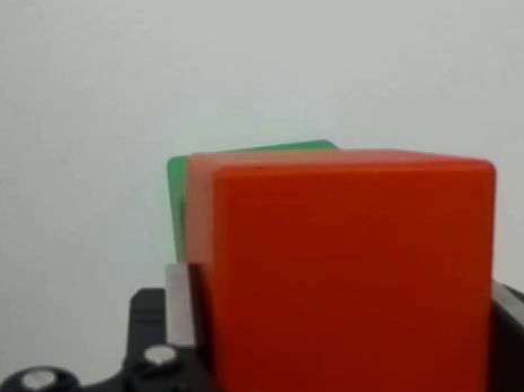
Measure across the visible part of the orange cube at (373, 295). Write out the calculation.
Physical size: about 6.1 cm
Edge pixels: (172, 286), (491, 301)
Size in pixels = sqrt((491 - 172)^2 + (301 - 286)^2) = 319 px
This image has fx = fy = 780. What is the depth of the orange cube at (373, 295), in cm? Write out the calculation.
Depth = focal length * physical size / size in pixels = 780 * 6.1 / 319 = 14.9 cm
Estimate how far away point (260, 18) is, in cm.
22.0
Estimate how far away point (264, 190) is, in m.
0.14
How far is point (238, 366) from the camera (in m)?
0.14
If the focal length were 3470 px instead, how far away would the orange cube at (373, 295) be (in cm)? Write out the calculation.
Depth = focal length * physical size / size in pixels = 3470 * 6.1 / 319 = 66.4 cm
